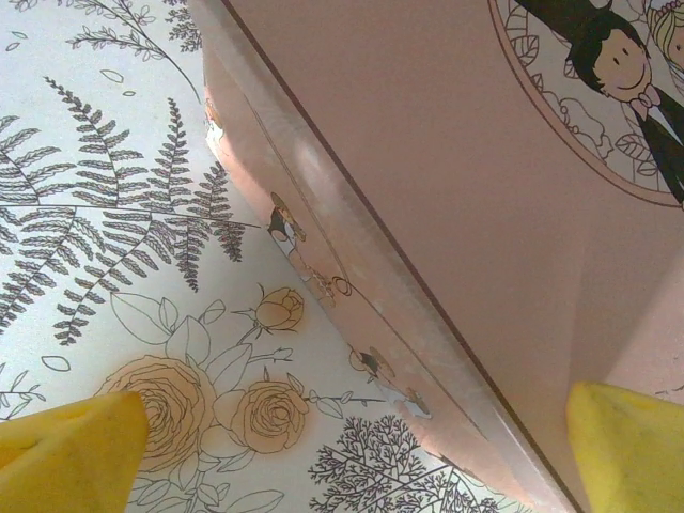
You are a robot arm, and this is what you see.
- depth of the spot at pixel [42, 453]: 66 millimeters
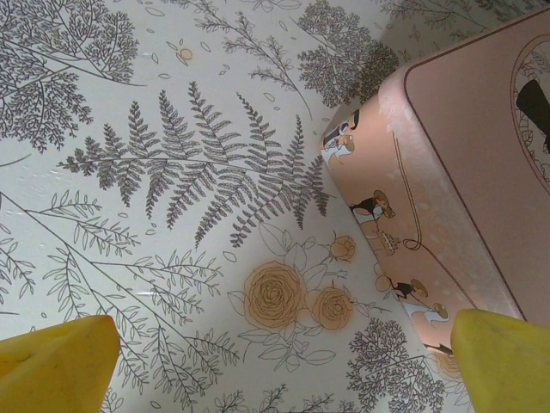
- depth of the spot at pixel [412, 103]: 156 millimeters
